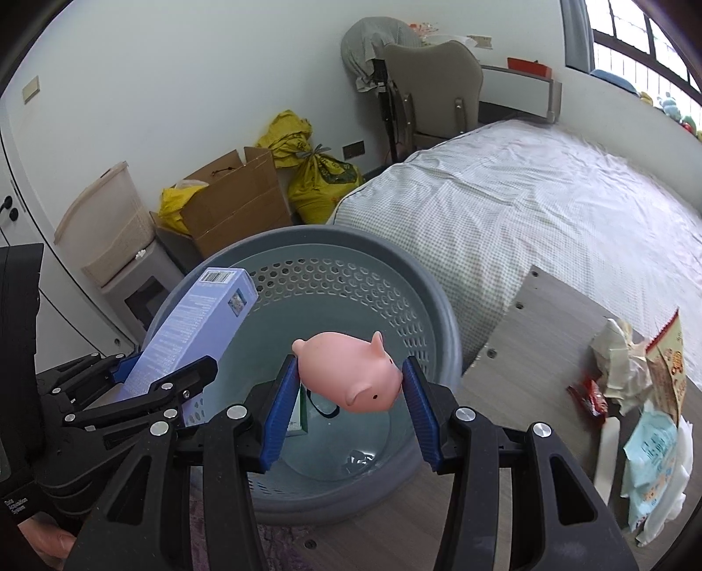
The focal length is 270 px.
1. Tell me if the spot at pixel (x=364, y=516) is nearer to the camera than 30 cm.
yes
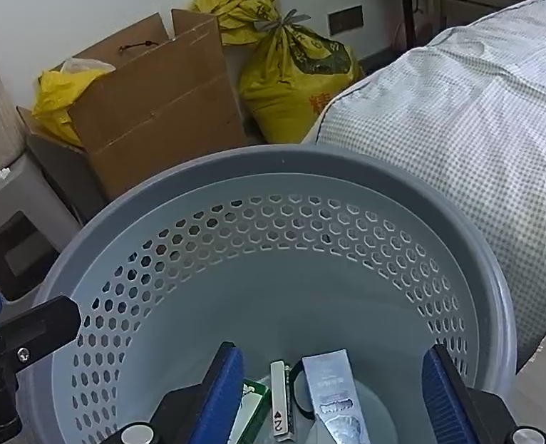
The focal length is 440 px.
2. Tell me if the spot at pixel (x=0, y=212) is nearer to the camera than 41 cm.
no
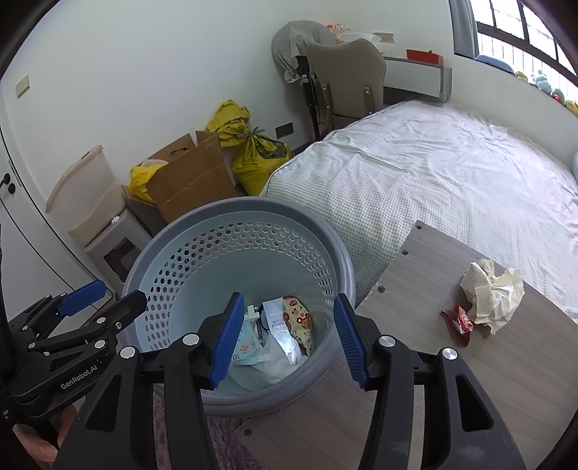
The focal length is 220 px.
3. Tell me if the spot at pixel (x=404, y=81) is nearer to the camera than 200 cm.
yes
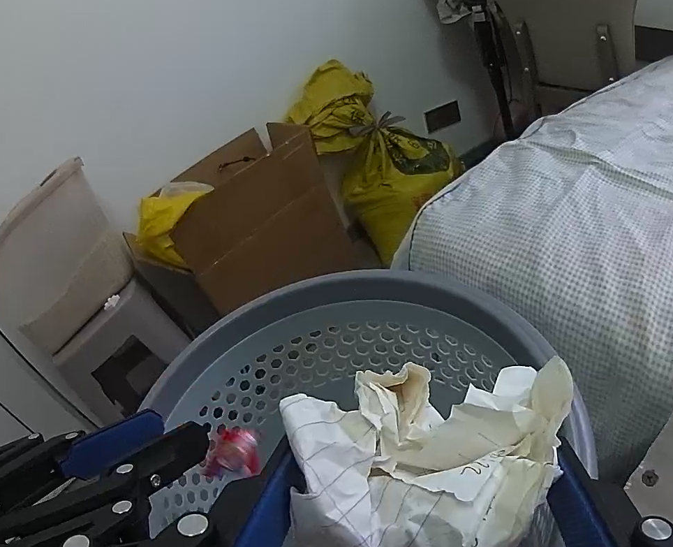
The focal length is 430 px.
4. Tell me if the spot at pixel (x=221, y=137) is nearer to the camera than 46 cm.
no
